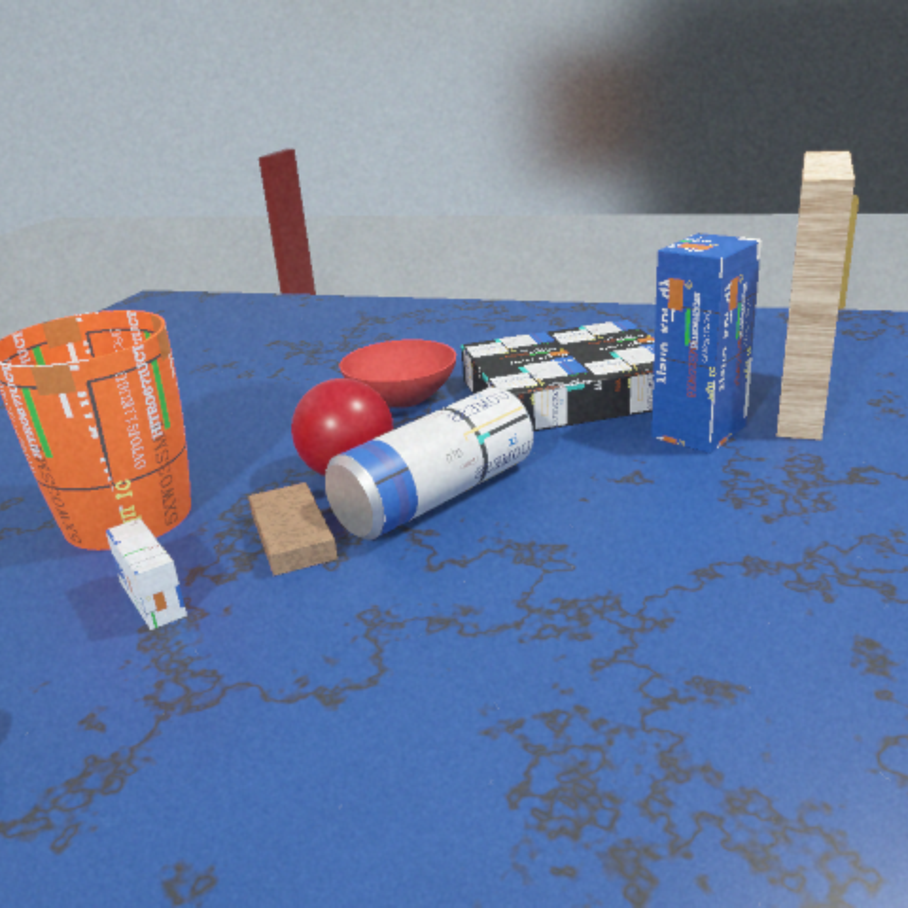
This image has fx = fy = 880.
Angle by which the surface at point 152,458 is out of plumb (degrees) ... 5 degrees
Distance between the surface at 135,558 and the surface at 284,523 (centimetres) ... 9 cm
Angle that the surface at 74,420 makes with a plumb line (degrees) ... 2 degrees
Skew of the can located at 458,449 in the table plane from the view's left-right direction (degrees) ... 44 degrees
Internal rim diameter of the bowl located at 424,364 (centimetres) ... 9 cm
